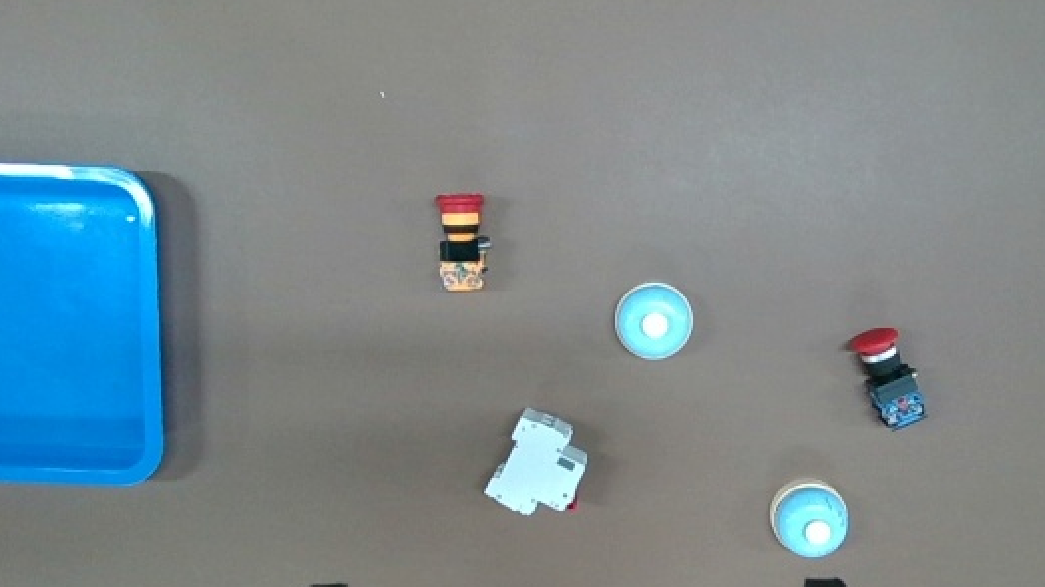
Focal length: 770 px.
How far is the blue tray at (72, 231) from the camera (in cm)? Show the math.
True span ≈ 26.0 cm
Edges: (74, 168), (74, 482)
Span in pixels = 482 − 168 = 314 px
Depth = focal length × true span / span in pixels = 770 × 26.0 / 314 = 63.8 cm
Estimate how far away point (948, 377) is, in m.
0.650
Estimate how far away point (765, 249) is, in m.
0.641
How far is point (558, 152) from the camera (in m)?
0.634
